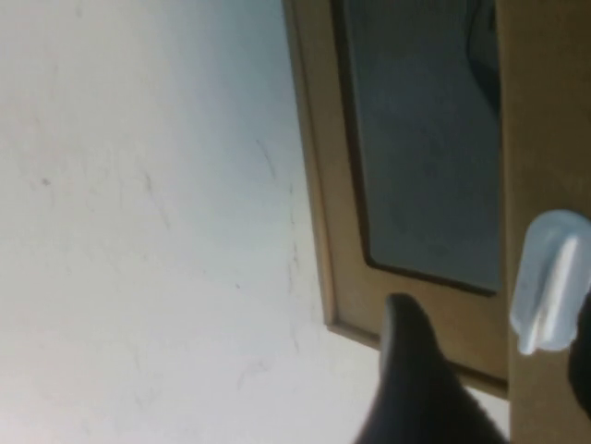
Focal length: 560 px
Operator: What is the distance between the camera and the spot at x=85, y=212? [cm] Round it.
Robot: 22 centimetres
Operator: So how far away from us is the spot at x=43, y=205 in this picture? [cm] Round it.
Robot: 21 centimetres
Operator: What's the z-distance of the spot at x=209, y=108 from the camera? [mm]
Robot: 260 millimetres
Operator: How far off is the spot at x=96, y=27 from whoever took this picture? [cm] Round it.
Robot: 22 centimetres
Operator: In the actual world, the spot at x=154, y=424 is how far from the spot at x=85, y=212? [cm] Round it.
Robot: 11 centimetres
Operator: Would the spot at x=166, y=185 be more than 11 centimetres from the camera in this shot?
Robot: yes
